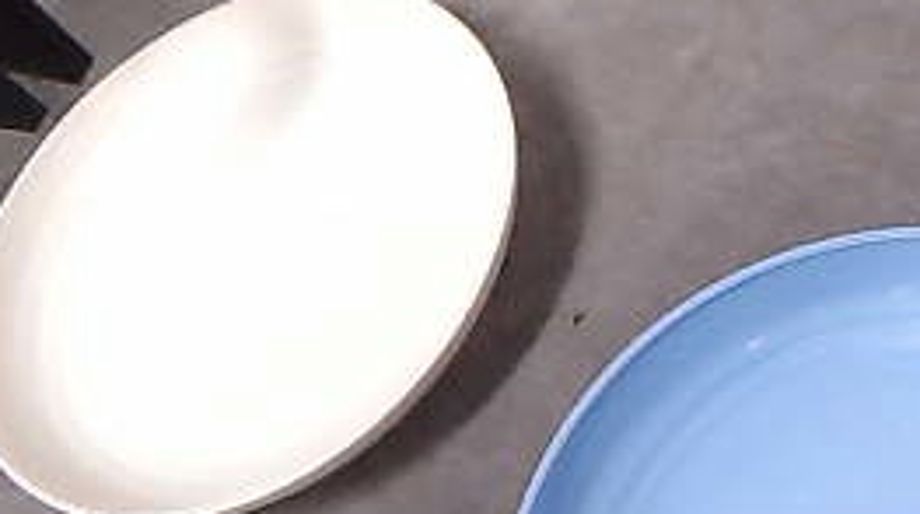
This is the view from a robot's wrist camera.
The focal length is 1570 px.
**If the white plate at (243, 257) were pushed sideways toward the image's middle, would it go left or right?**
Right.

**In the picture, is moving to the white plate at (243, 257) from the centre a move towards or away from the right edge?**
Away from.

